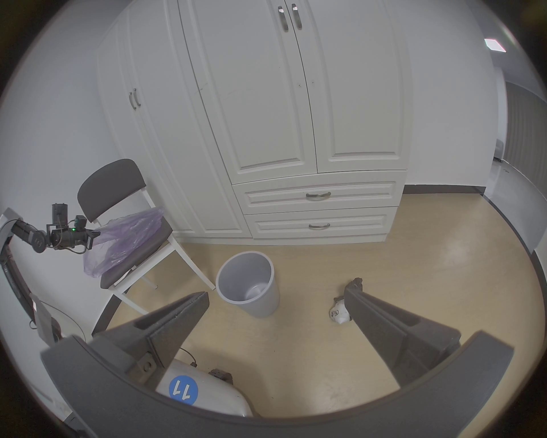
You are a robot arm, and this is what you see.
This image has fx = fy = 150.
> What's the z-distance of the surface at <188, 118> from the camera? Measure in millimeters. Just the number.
503
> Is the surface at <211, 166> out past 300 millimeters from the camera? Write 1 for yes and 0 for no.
1
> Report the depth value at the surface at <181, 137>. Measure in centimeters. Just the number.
56.4
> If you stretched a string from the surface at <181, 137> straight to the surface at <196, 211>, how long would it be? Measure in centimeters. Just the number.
44.2
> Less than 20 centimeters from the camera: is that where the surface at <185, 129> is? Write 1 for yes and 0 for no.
0
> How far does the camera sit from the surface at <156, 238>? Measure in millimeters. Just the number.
475
